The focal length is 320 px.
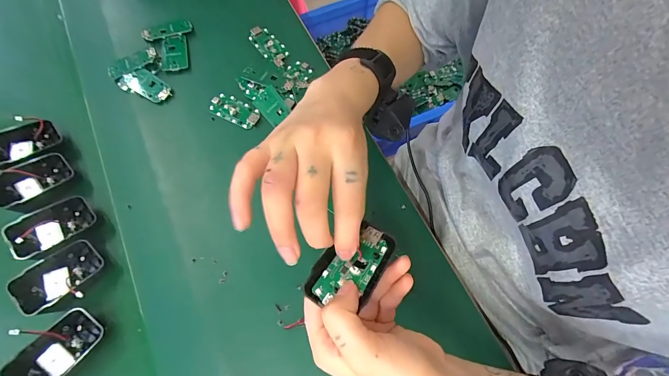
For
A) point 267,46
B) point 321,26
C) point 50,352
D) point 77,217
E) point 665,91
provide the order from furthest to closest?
point 321,26 > point 267,46 > point 77,217 > point 50,352 > point 665,91

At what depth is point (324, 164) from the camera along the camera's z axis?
0.635ft

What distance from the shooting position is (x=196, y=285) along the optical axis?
32.2 centimetres

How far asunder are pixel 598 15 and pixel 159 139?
40.2cm

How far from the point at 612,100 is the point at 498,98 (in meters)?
0.077

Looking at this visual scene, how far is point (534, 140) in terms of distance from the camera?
0.230 meters

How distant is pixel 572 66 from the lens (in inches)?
7.52

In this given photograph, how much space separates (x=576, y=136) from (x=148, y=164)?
39.8 centimetres

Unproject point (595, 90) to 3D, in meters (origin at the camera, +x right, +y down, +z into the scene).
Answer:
(0.149, -0.056, 0.183)

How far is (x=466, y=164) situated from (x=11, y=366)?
44.4cm

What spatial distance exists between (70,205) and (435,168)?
42.1cm

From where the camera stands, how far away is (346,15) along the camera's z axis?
83.3 centimetres

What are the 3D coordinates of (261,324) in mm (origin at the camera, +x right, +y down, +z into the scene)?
(-71, 133, 309)

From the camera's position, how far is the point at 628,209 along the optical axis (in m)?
0.186

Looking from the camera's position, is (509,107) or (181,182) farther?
(181,182)

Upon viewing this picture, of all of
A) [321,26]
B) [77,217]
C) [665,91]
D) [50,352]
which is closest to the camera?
[665,91]

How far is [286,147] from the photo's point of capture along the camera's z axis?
0.665 ft

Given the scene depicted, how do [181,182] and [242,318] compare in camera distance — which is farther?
[181,182]

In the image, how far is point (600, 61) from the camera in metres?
0.176

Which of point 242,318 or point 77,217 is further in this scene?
point 77,217

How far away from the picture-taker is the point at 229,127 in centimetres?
38.6

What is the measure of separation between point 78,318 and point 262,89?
0.304 m

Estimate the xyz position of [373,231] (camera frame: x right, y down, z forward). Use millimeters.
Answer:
(29, 33, 239)
